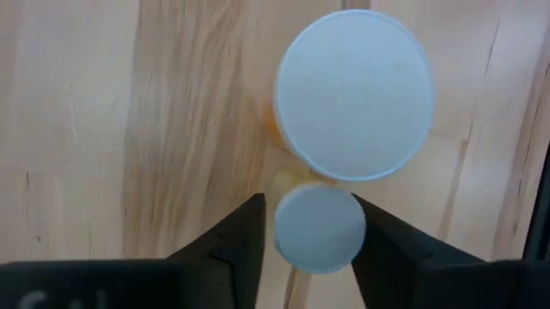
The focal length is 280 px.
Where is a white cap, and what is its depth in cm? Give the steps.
Position in the image: (354, 91)
Edges: (276, 87), (433, 102)
Apparent size = sqrt((433 - 276)**2 + (102 - 87)**2) = 158 px
True size ~ 4.1 cm
Depth = focal length * true size / apparent size = 280 * 4.1 / 158 = 7.3 cm
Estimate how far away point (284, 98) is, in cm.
6.7
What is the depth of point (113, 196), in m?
0.124
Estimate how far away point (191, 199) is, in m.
0.130
